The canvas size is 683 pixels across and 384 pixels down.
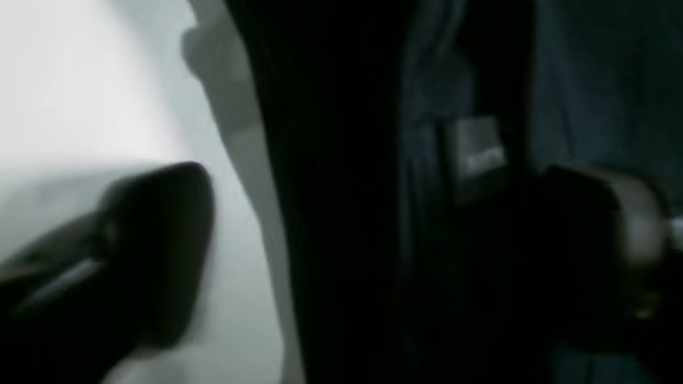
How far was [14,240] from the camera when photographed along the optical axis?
0.320 ft

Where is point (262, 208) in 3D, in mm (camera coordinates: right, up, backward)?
(-17, -4, -99)

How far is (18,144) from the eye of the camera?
9.7cm

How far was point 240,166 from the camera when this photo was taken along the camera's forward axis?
103 mm

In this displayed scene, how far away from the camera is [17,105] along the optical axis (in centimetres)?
9.8

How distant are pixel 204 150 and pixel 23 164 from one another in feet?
0.12

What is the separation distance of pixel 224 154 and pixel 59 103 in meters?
0.04

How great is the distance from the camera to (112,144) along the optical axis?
10.3 centimetres

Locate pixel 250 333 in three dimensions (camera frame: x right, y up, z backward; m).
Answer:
(-0.022, -0.034, -0.109)

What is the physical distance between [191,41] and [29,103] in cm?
3.6

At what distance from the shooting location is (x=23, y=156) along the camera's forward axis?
98 millimetres

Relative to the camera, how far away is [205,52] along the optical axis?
10.9 centimetres

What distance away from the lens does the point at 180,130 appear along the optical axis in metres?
0.11

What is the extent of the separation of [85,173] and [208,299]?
0.127ft

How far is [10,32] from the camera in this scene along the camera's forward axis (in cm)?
9.8

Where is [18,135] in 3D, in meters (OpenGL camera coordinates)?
(-0.067, 0.012, -0.097)

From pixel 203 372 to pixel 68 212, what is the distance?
1.84 inches
